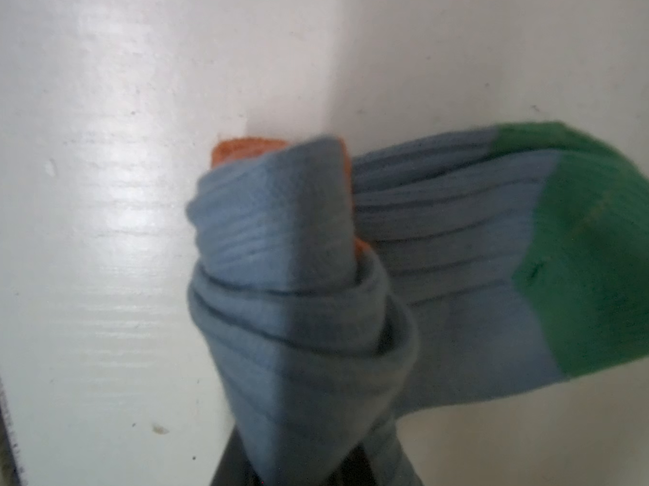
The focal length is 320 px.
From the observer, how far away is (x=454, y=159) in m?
0.091

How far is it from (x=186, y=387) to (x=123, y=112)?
3.35 inches

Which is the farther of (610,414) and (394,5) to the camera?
(610,414)

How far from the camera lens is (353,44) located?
83mm

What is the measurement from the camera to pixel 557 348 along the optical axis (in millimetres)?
114

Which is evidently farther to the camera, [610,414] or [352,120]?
[610,414]

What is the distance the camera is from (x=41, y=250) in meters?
0.083

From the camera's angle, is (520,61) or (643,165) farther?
(643,165)

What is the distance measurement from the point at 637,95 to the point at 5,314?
200 mm

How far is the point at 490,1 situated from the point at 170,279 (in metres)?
0.114

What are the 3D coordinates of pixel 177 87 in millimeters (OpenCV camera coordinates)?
(-38, -37, 77)

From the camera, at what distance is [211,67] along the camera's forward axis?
0.077 meters

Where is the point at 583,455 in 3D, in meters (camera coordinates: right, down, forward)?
(0.118, 0.092, 0.168)

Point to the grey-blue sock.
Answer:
[293,296]

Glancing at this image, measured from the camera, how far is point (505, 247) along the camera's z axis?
4.01 inches

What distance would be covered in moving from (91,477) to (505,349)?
0.498 ft

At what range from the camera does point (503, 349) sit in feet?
0.371

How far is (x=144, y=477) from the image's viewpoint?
119mm
